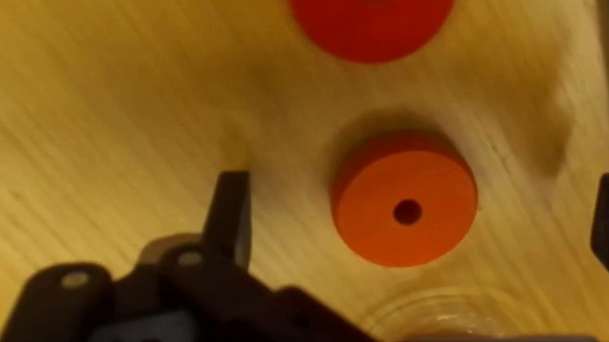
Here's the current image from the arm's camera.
**I'm curious how wide the orange disc @ x=404, y=188 is. In metres, please. Format: JSON**
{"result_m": 0.036}

**Estimate the distance from the camera to the orange disc @ x=404, y=188. In metres, please. Format: JSON**
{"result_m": 0.157}

